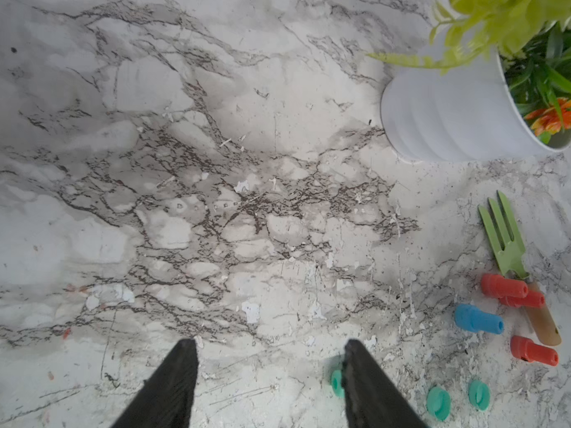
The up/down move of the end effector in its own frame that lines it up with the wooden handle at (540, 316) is 20.2 cm down.
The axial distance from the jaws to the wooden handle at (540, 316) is 18.6 cm.
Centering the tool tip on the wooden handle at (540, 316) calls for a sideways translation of 34.8 cm right.
